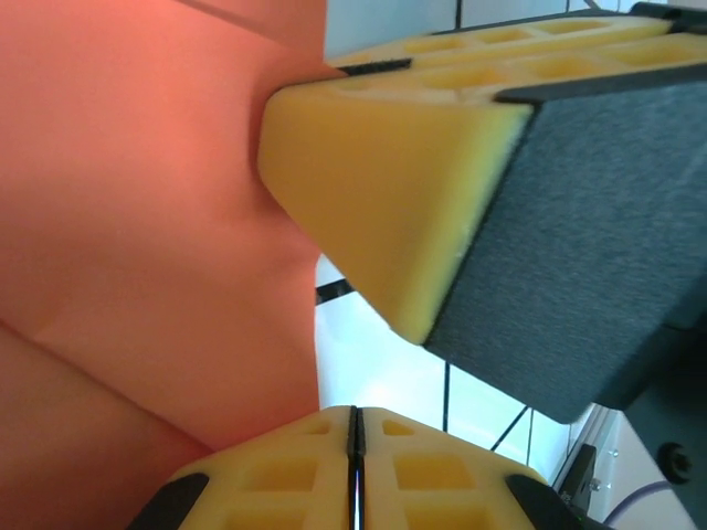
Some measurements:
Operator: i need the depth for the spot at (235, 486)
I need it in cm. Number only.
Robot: 6.2
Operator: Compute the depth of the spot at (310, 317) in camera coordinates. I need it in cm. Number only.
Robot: 9.1
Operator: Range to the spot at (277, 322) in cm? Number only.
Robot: 8.5
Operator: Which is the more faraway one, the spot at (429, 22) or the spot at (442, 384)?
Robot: spot at (442, 384)
